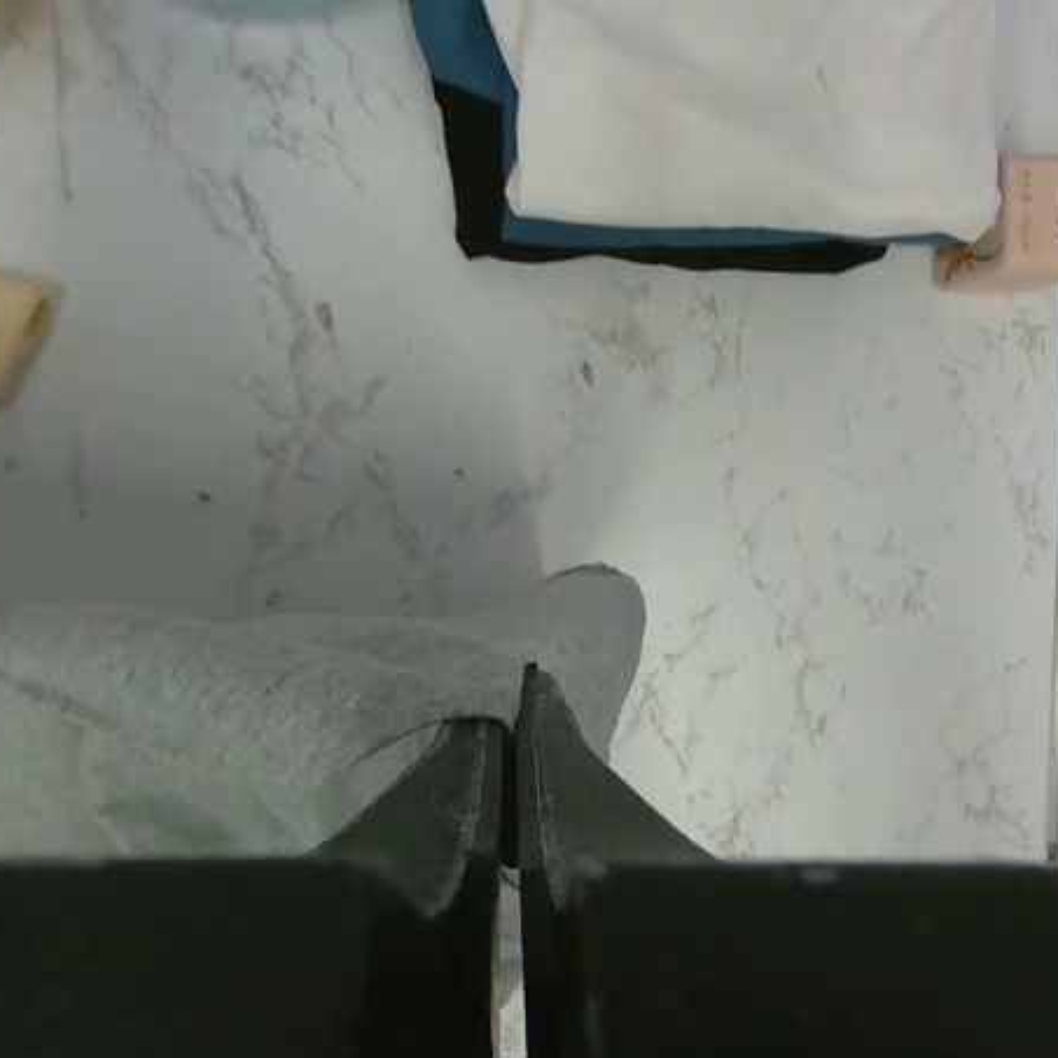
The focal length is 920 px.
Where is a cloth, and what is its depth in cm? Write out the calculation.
Location: (774, 115)
Opposite edges: (519, 120), (993, 120)
Size in pixels = 993 − 519 = 474 px
Physical size ≈ 21.1 cm
Depth = focal length × physical size / size in pixels = 920 × 21.1 / 474 = 41.0 cm
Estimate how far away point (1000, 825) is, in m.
0.53
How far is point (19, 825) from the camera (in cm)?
38.3
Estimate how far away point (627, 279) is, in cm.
45.2
